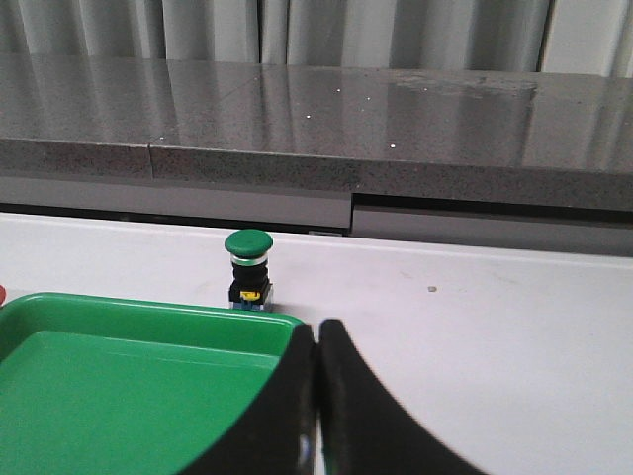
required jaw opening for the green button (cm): 4
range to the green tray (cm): 35
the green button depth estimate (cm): 39
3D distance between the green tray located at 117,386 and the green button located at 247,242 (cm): 14
